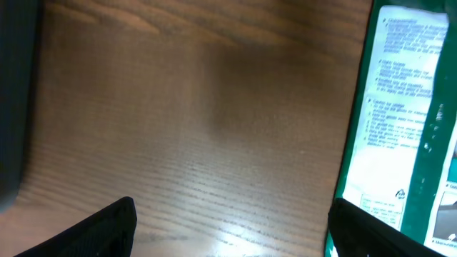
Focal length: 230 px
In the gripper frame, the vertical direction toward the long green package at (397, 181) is down.
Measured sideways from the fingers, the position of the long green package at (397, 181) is 13.9 cm to the right.
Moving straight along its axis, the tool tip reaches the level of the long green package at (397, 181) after 8.1 cm.
